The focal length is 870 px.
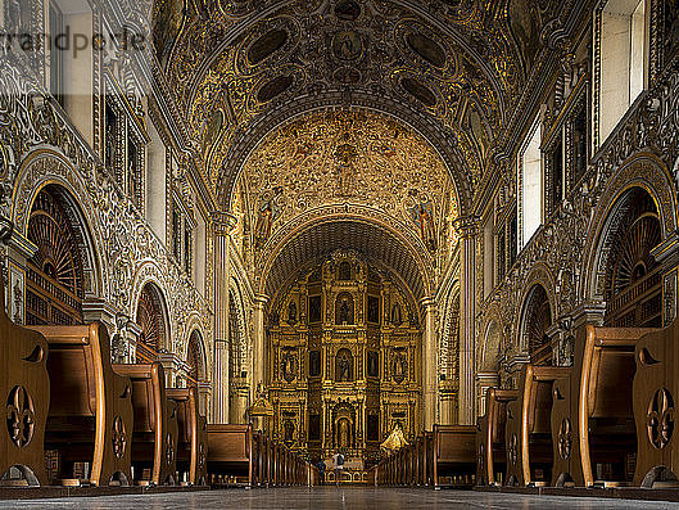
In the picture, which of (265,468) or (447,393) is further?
(447,393)

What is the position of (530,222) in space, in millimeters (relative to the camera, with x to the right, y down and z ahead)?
(3440, -577, 15584)

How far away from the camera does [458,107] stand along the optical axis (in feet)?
66.2

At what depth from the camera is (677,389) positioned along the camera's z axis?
394cm

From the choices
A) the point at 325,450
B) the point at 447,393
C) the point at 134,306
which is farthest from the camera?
the point at 325,450

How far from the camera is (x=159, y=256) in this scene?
15165mm

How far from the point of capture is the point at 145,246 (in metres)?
14.1

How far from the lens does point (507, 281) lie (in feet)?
57.2

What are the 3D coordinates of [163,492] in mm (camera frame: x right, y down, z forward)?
(-1202, 1623, 5936)

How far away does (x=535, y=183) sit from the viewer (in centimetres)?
1589

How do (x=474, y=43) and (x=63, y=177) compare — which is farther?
(x=474, y=43)

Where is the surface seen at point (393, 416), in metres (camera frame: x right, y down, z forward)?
(2.29, 6.88, 36.89)

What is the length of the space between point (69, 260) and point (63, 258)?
0.20 metres

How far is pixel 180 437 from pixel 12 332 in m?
5.21

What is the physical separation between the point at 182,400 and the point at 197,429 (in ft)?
1.22

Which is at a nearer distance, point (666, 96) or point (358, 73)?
point (666, 96)

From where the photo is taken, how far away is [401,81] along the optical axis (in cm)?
2082

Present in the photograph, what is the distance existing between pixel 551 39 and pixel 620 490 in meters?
10.1

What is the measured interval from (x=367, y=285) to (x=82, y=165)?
26944mm

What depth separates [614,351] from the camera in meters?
5.38

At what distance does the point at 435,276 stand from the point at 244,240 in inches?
273

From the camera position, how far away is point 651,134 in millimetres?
9116

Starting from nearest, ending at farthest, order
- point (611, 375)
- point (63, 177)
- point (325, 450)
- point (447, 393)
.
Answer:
1. point (611, 375)
2. point (63, 177)
3. point (447, 393)
4. point (325, 450)
